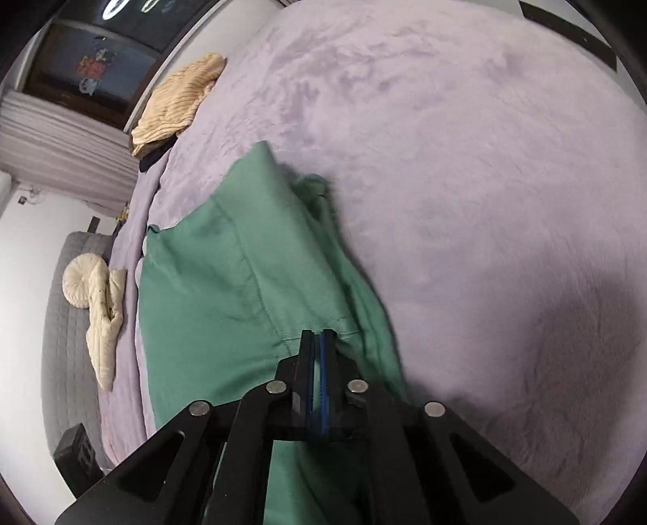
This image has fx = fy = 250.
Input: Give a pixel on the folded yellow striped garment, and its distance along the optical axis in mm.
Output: 178,101, 635 millimeters
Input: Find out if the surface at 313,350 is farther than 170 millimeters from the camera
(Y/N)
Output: N
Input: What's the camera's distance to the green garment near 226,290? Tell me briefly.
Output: Maybe 164 millimeters.
